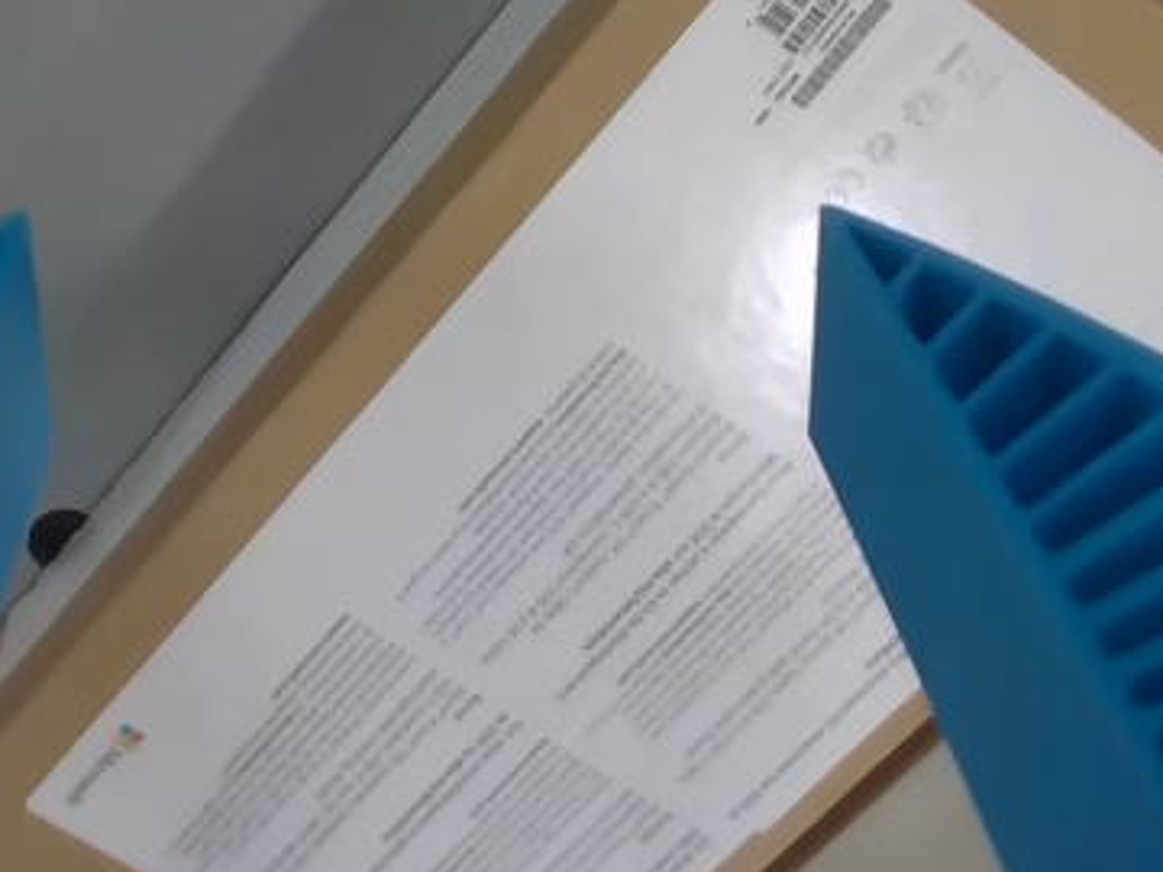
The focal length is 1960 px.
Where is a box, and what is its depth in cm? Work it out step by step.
Position in the image: (486, 657)
Edges: (352, 262), (922, 729)
Apparent span = sqrt((922 - 352)**2 + (729 - 262)**2) = 737 px
Real span ~ 15.4 cm
Depth = focal length * real span / apparent span = 1960 * 15.4 / 737 = 41.0 cm
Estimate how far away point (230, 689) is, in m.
0.40
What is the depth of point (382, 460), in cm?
37.5
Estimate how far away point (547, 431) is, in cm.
37.2
